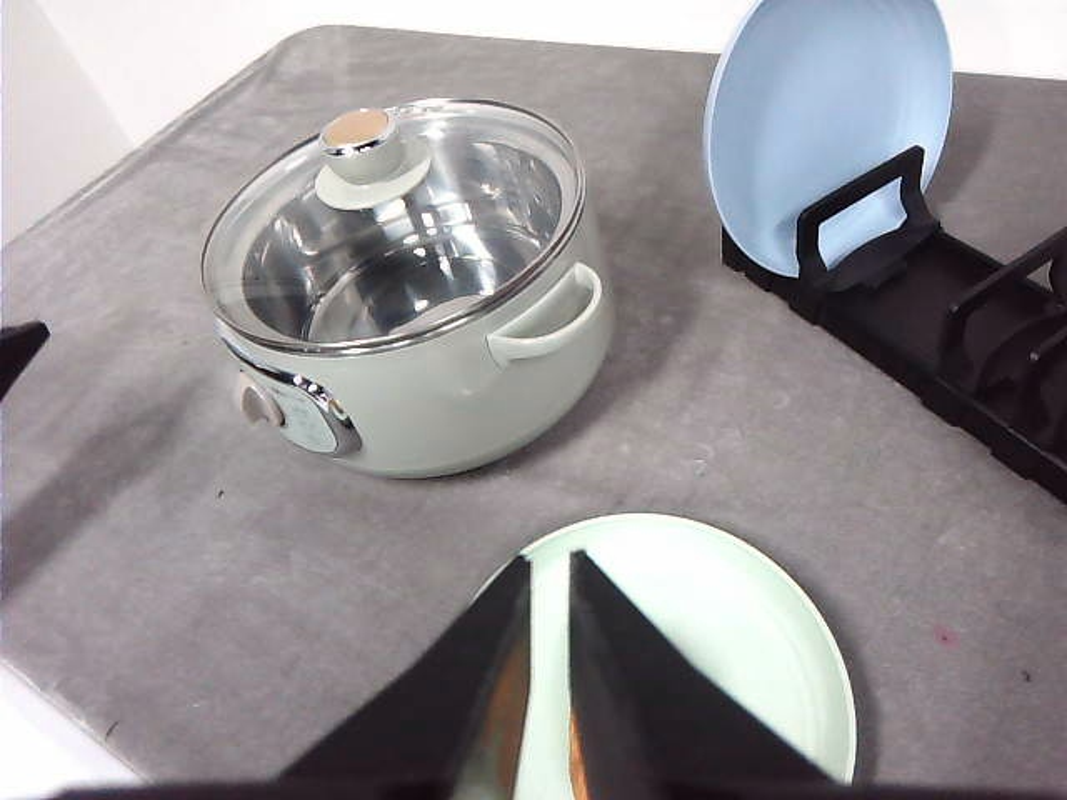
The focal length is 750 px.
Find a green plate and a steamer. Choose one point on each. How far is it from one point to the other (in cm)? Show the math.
Green plate: at (752, 650), depth ≈ 38.5 cm
Steamer: at (449, 385), depth ≈ 41.0 cm
Difference across the image ≈ 20.8 cm
Depth difference = 41.0 - 38.5 = 2.5 cm
Straight-line distance = sqrt(difference across the image^2 + depth difference^2) = sqrt(20.8^2 + 2.5^2) = 20.9 cm
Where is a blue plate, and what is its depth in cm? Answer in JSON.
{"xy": [824, 117], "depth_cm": 50.7}
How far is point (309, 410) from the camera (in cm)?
42.7
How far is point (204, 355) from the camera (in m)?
0.62
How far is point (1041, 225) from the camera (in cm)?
54.0
